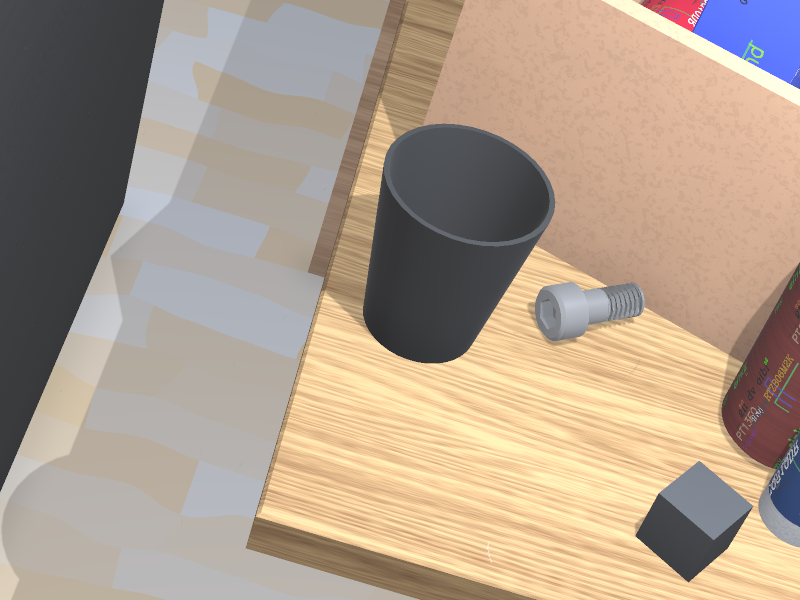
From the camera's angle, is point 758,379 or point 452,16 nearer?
point 758,379

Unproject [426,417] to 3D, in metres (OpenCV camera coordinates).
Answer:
(0.014, 0.061, 0.984)

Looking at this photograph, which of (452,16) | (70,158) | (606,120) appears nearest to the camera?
(606,120)

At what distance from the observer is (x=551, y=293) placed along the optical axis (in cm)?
103.3

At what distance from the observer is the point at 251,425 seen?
1.85 m

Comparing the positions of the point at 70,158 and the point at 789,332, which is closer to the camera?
the point at 789,332

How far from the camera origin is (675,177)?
1.03 m

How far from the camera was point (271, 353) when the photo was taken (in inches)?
75.73

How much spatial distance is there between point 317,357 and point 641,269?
7.99 inches

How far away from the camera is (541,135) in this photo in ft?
3.46

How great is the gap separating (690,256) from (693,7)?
0.686 feet

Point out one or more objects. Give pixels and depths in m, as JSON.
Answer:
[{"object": "bolt", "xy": [584, 307], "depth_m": 1.032}]

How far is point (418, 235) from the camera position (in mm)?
938

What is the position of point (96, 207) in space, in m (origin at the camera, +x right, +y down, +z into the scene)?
(-0.289, -0.088, 1.794)

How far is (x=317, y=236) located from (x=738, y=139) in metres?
1.10

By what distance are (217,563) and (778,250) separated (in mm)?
841

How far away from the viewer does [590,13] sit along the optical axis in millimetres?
995

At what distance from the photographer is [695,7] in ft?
3.89
